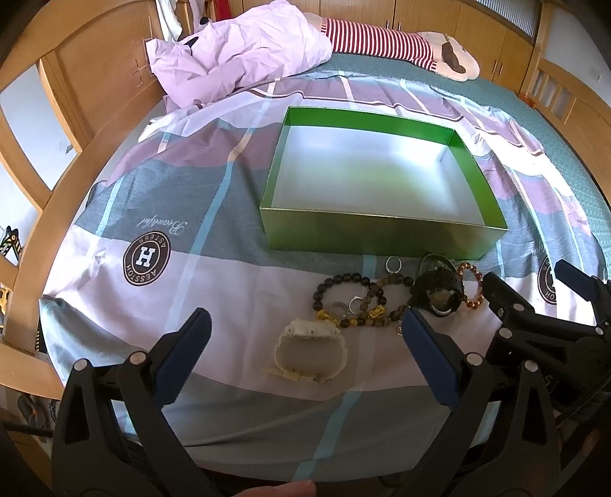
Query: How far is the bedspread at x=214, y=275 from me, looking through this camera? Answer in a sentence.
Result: The depth is 24.9 cm.
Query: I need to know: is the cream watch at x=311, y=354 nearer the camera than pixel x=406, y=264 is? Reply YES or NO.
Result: YES.
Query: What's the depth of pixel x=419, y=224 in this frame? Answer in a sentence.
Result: I'd say 20.4 cm.
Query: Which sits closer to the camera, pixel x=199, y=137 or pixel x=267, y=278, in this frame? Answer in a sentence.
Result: Pixel x=267, y=278 is closer.
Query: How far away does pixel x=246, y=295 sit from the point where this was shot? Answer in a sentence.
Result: It's roughly 23.8 cm from the lens.
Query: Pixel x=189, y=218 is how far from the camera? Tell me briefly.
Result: 29.2 cm from the camera.
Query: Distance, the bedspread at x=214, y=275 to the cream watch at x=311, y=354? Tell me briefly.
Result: Roughly 13.5 cm.
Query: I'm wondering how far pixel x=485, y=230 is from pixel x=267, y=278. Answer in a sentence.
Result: The distance is about 24.6 cm.
